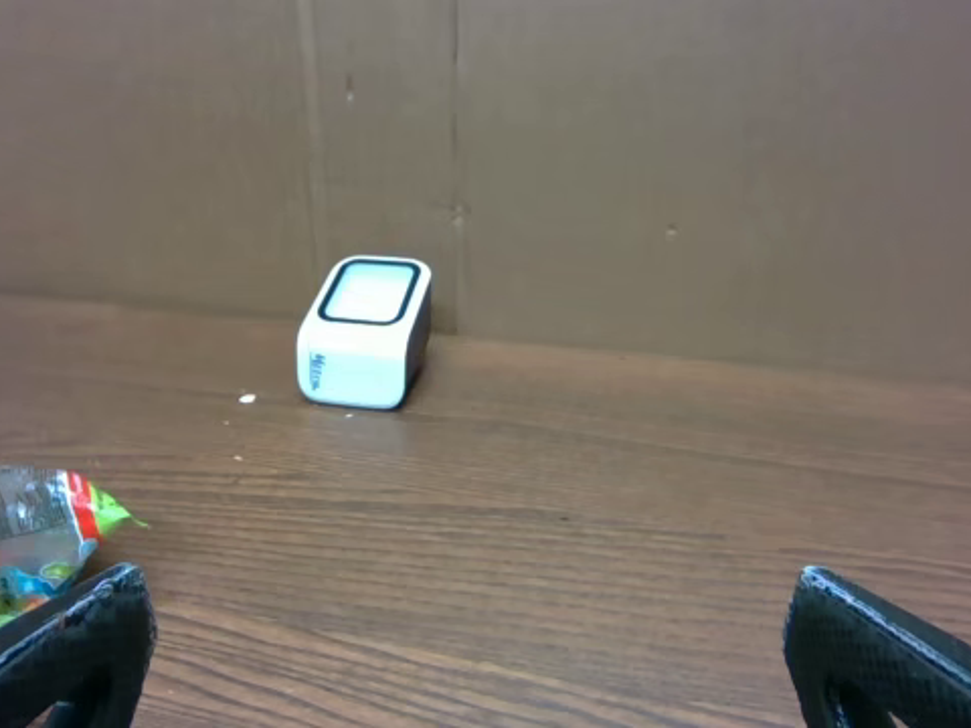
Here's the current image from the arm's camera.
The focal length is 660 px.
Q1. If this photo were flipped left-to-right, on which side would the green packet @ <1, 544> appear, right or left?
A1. Right

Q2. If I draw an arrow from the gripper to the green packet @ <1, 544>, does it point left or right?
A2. Left

